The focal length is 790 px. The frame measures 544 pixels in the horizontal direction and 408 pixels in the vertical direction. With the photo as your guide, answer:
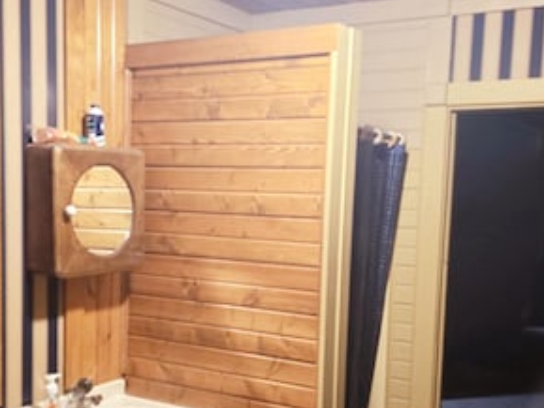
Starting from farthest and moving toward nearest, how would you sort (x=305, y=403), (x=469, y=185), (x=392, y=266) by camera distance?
(x=469, y=185) → (x=392, y=266) → (x=305, y=403)

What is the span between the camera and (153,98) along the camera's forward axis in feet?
9.83

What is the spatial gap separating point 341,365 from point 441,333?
770mm

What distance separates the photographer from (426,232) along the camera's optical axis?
3292 mm

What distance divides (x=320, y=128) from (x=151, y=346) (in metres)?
1.09

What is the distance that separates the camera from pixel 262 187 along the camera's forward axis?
2723 mm

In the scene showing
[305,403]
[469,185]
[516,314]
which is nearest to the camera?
[305,403]

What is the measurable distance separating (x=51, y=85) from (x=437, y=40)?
5.08 ft

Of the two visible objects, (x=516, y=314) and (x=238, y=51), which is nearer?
(x=238, y=51)

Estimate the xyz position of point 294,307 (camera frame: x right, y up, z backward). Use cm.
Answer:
(8, -35, -266)

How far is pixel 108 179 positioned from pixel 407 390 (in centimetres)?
156

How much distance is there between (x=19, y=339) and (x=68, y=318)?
220 millimetres

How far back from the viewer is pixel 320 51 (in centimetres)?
260

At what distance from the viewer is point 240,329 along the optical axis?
2789 mm

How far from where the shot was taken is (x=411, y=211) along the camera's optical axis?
3.34 meters

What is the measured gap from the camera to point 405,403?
11.0ft

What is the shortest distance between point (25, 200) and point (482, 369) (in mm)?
5589

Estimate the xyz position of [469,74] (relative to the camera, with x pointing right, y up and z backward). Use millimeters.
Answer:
(791, 515, -3223)

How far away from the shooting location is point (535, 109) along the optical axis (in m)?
3.14

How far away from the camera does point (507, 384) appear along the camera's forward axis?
22.6ft

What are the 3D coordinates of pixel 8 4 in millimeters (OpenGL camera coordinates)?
(-854, 642, -2614)

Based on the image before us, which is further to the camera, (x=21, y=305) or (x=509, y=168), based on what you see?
(x=509, y=168)

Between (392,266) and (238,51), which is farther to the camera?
(392,266)
